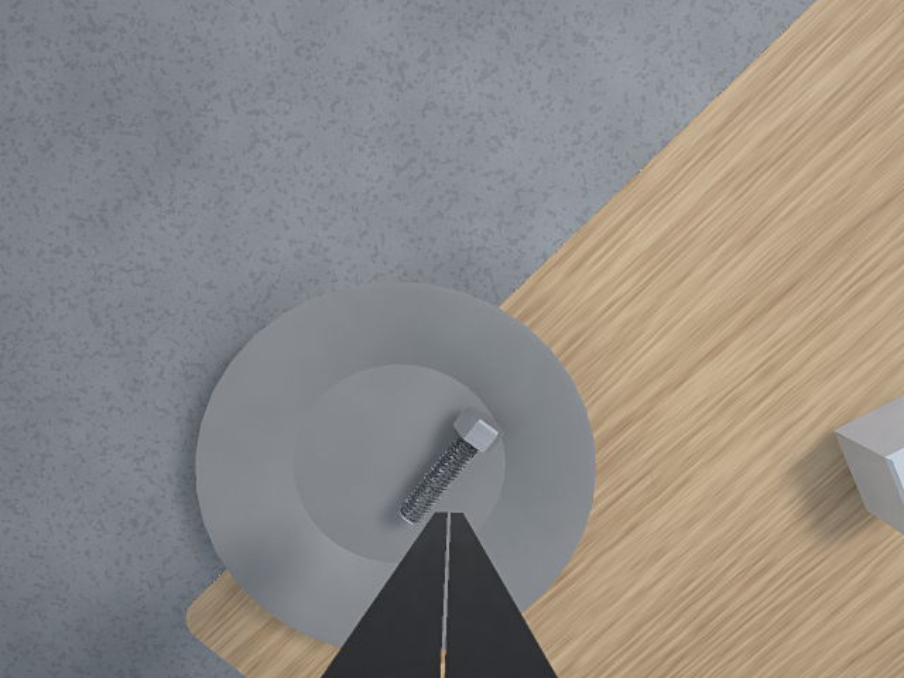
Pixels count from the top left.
### How should the jaws travel relative to themselves to get to point [129, 151]? Reply in plain English.
To get to point [129, 151]: 0.113 metres left, 0.097 metres up and 0.080 metres forward.

### Relative to the gripper, how far over to the left or right is the plate seen at [369, 438]? Tell me briefly.
Should be 0.032 metres left.

### From fingertips to the bolt seen at [452, 462], what's the distance? Answer in a sentence.
The gap is 0.071 metres.

### how far forward along the tool axis is the plate seen at [369, 438] relative to the finger tips
Tell me briefly.
0.080 metres forward.

### Gripper needs to go left or right to reach point [781, 502]? Tell me briefly.
From what I can see, right.

### How much more forward travel do the fingers need to be level with point [259, 473]? Tell me briefly.
Approx. 0.072 metres.

